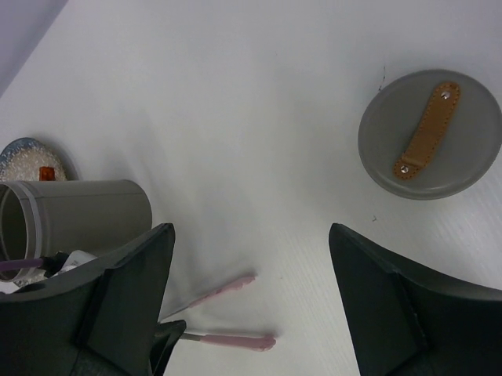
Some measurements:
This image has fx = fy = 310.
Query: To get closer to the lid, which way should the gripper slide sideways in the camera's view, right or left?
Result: right
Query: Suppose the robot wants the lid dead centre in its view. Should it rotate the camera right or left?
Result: right
